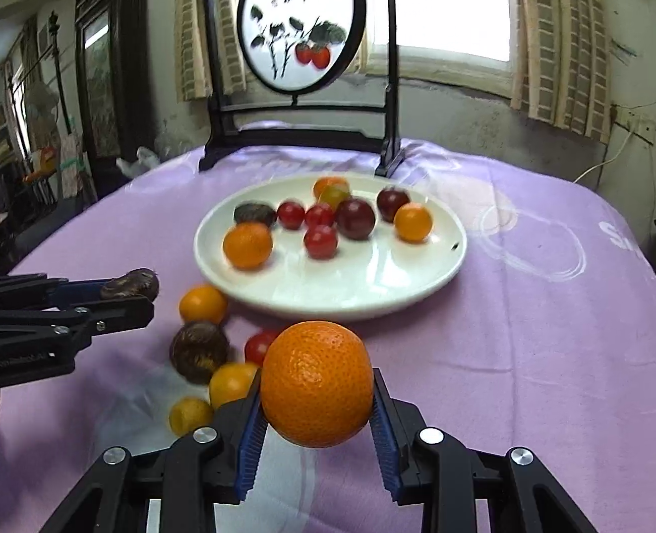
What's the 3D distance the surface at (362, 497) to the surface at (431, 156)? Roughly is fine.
Around 0.53 metres
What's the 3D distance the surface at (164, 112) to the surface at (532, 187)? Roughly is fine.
Around 1.68 metres
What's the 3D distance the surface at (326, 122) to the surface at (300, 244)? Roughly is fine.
Around 0.97 metres
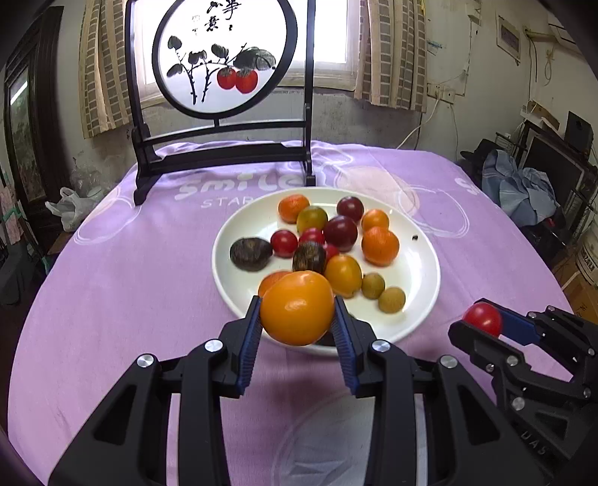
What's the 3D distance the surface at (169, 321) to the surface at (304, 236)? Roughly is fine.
Around 0.18 metres
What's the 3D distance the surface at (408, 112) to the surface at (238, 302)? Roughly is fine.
Around 1.16 metres
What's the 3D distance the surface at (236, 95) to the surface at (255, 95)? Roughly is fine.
Around 0.04 metres
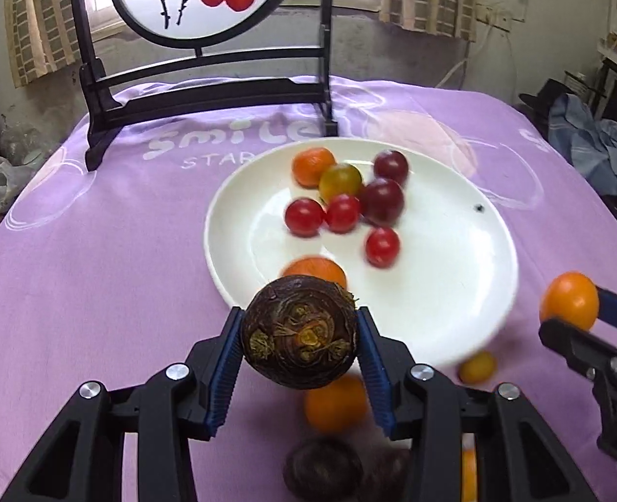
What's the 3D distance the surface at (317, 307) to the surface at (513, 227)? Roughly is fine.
Around 0.28 metres
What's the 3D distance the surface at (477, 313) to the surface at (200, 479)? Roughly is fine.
Around 0.21 metres
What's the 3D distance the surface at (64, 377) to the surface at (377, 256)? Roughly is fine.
Around 0.26 metres
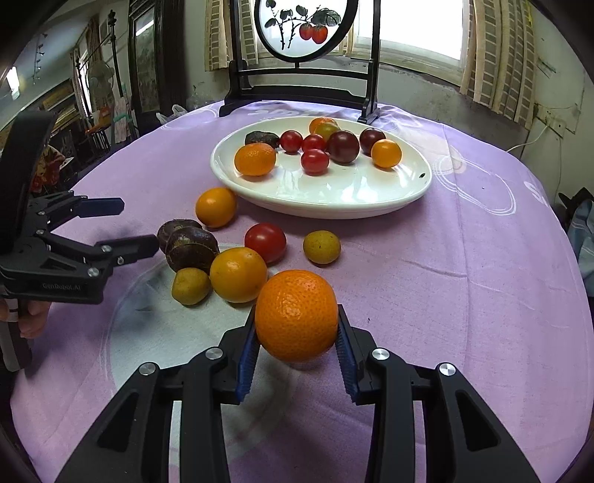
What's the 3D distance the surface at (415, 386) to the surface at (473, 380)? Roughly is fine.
Around 0.10 metres
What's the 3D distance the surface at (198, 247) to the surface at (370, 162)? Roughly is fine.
Around 0.23 metres
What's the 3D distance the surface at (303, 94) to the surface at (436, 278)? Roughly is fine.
Around 0.47 metres
